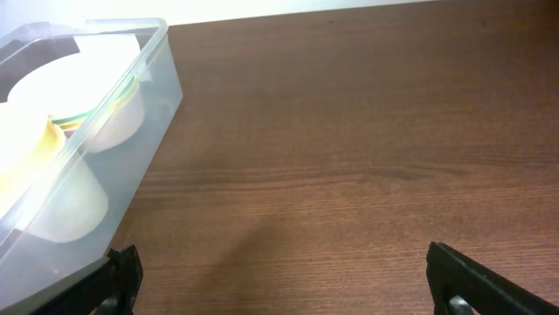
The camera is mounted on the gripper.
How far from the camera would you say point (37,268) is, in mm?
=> 173 millimetres
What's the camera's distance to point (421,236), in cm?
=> 22.9 centimetres
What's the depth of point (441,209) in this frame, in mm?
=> 244 millimetres
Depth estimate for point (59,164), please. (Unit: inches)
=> 7.2 inches
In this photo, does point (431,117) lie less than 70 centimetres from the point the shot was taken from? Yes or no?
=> Yes
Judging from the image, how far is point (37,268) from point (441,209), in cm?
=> 29.9 centimetres
